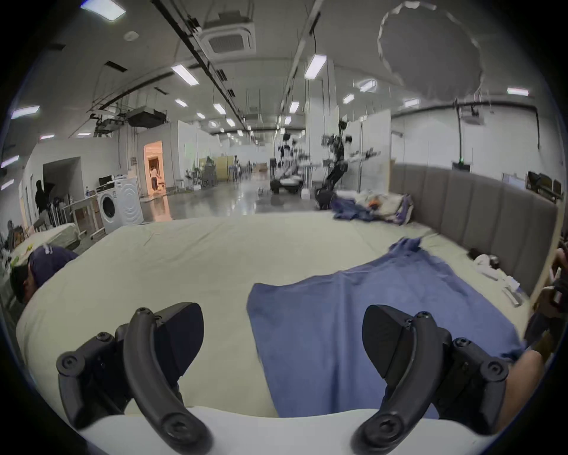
- range the spot at pixel x=172, y=159 to the spot at pixel x=184, y=117 (centimetres): 209.0
- the spot at pixel x=337, y=196 to the spot at pixel x=364, y=142 straight line (centimetres): 270.2
- measured depth of the spot at pixel x=238, y=328 (centimetres): 27.0
- the spot at pixel x=172, y=159 camera range (centimetres): 535.3
- shallower of the spot at pixel x=184, y=117 and the spot at pixel x=361, y=219: spot at pixel x=361, y=219
- the spot at pixel x=337, y=196 depth from viewpoint (centimetres): 102.3
- deeper of the spot at pixel x=418, y=283 and the spot at pixel x=364, y=142: spot at pixel x=364, y=142
